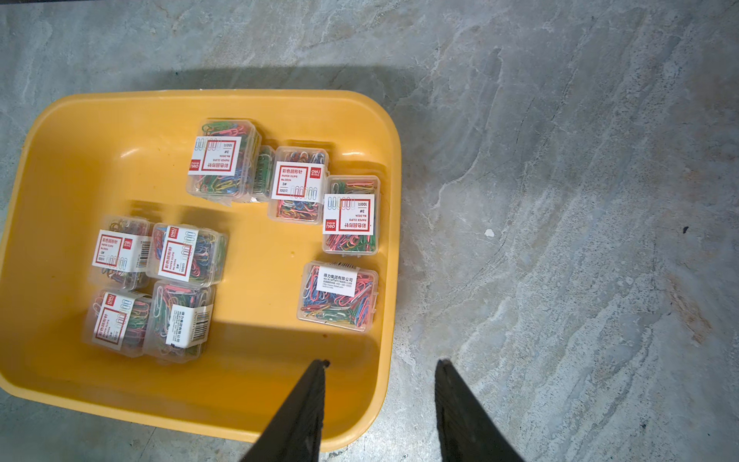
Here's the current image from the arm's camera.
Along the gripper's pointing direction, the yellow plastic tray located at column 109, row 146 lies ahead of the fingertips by 9.6 inches.
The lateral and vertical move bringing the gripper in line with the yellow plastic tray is 12.3 inches left and 1.3 inches up.
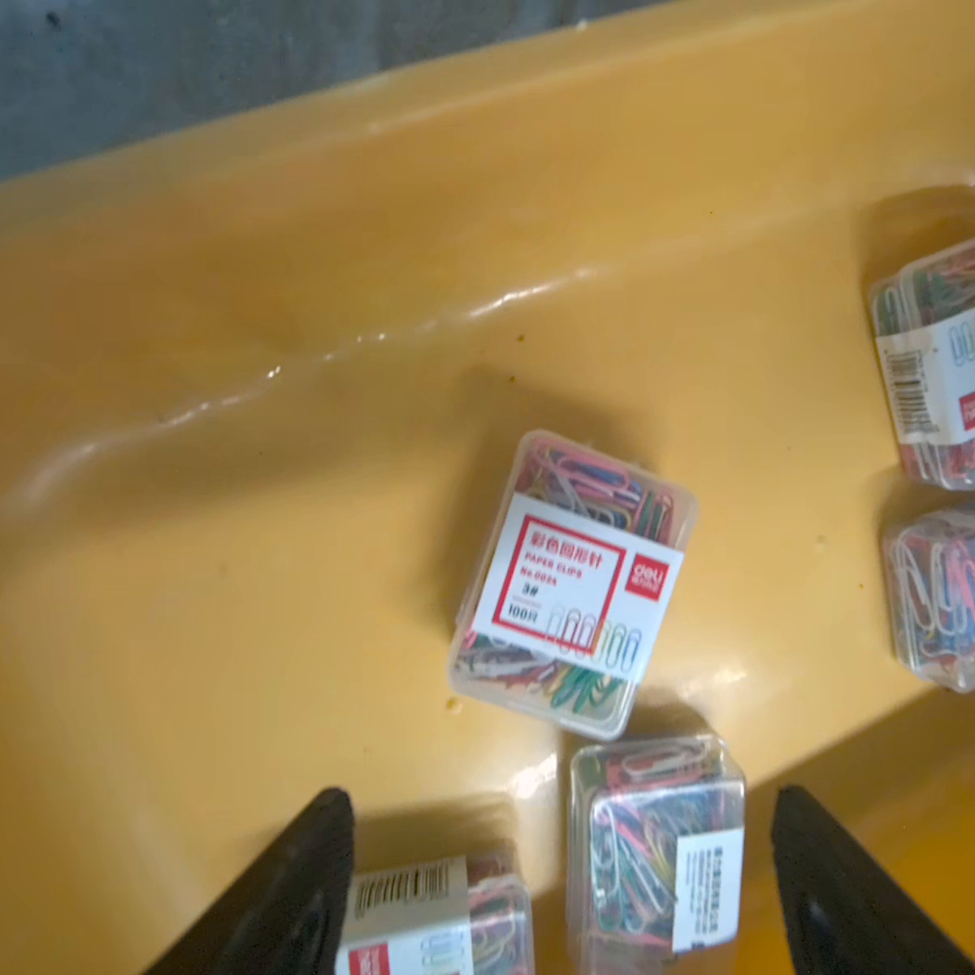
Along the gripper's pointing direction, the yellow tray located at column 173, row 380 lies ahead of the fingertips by 3.0 inches.
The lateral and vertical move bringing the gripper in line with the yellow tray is 3.9 inches left and 2.0 inches up.
